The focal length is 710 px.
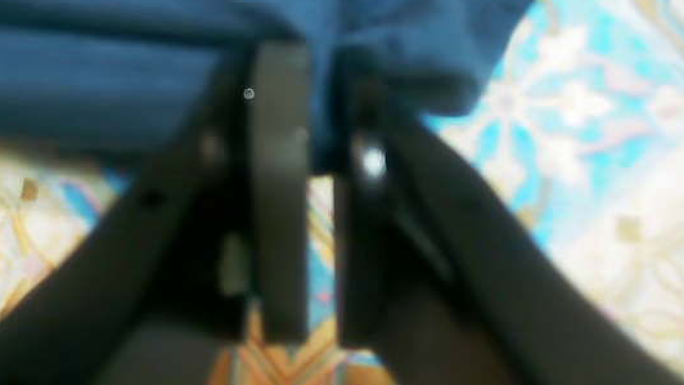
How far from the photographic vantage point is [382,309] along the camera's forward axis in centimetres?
10.0

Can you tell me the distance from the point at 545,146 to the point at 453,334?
15.6 centimetres

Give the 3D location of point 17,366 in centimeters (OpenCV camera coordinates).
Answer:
(-2.8, 1.5, 6.0)

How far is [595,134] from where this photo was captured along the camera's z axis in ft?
0.71

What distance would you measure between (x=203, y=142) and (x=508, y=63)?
0.496 ft

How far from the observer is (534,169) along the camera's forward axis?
21.9 centimetres

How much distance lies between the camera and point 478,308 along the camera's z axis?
6.8 centimetres

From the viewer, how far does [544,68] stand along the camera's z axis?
0.22 meters

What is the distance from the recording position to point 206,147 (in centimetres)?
9.1

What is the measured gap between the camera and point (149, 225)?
0.258 ft

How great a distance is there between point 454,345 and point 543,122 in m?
0.16

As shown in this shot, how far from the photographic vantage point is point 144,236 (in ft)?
0.25

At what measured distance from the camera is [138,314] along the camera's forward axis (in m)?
0.07

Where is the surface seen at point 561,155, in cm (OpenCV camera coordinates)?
(6.7, -1.2, 21.9)

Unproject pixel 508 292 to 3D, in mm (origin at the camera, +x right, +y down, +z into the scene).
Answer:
(16, 9, 69)

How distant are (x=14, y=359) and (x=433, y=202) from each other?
46 mm
